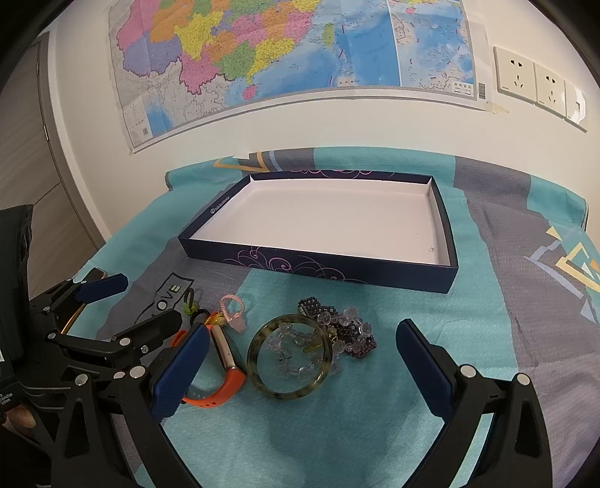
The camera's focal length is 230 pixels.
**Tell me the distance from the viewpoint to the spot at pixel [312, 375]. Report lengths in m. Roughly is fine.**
Somewhere near 0.14 m.

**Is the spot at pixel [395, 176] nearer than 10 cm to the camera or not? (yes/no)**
No.

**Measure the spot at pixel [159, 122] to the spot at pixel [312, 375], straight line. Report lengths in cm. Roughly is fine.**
That's roughly 67 cm.

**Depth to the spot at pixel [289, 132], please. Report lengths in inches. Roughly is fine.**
15 in, roughly.

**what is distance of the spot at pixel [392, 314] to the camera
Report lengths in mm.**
About 167 mm from the camera.

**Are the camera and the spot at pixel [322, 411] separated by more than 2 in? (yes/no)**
Yes.

